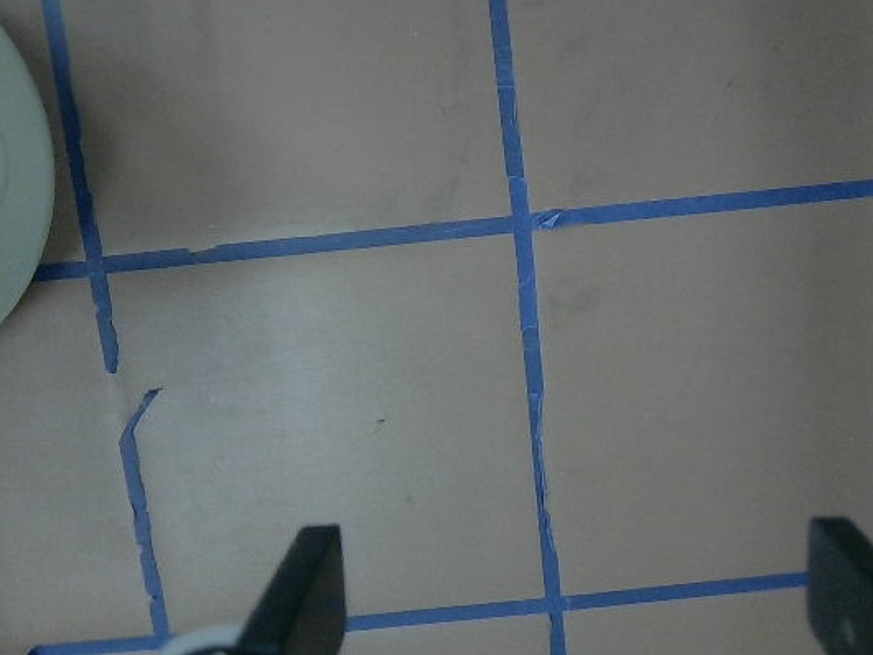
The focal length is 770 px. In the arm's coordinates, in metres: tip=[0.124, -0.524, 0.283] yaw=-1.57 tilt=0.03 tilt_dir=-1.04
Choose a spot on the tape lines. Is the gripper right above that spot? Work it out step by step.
Tape lines: at (532, 362)
Going straight down, the gripper lands at: (528, 320)
Offset right in the image ≈ 0.002 m
Offset up in the image ≈ -0.025 m
Image right, in the arm's axes = (cos(yaw), sin(yaw)) = (cos(-1.57), sin(-1.57)) = (0.001, -1.000)
Image up, in the arm's axes = (-sin(yaw), cos(yaw)) = (1.000, 0.001)
Move = offset right × image right + offset up × image up = 0.002 × (0.001, -1.000) + (-0.025) × (1.000, 0.001) = (-0.025, -0.002) m
Goal = tip + move = (0.124, -0.524) + (-0.025, -0.002) = (0.099, -0.526) m
Distance to move = √((-0.025)² + (-0.002)²) = 0.025 m
Lined up (within 0.02 m)? 0.025 ≥ 0.02, so no
